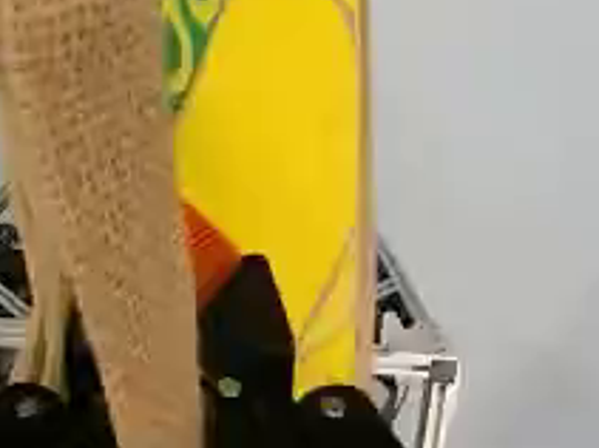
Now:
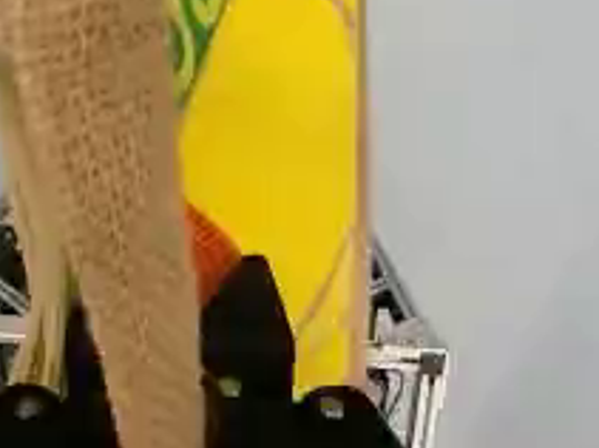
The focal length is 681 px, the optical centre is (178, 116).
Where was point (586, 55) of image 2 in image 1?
out of view
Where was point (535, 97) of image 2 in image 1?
out of view
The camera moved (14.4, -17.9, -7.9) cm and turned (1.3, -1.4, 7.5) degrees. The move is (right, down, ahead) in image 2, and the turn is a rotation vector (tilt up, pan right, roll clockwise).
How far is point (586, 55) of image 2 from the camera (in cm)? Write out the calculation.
In image 1: out of view, so can't triangulate
Depth ≈ 112.3 cm
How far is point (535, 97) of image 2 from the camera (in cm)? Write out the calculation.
In image 1: out of view, so can't triangulate
Depth ≈ 114.6 cm
